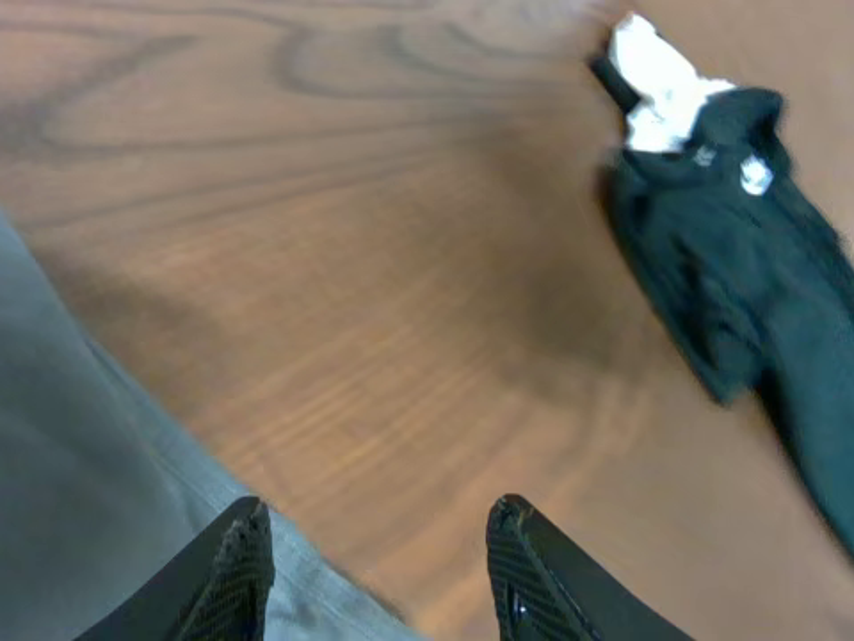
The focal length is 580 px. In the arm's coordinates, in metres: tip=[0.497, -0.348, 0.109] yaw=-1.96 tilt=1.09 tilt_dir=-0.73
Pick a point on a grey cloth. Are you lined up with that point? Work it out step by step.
Grey cloth: pixel (15, 486)
Spot straight below the gripper: (183, 585)
Gap right in the picture ≈ -0.052 m
Gap up in the picture ≈ 0.022 m
Picture right, in the arm's axes = (cos(yaw), sin(yaw)) = (cos(-1.96), sin(-1.96)) = (-0.379, -0.925)
Picture up, in the arm's axes = (-sin(yaw), cos(yaw)) = (0.925, -0.379)
Move = gap right * picture right + gap up * picture up = -0.052 * (-0.379, -0.925) + 0.022 * (0.925, -0.379) = (0.040, 0.040) m
New position = tip + move = (0.497, -0.348) + (0.040, 0.040) = (0.537, -0.308) m
Distance to move = sqrt(0.040^2 + 0.040^2) = 0.057 m
Lined up (within 0.02 m)? 0.057 >= 0.02, so no
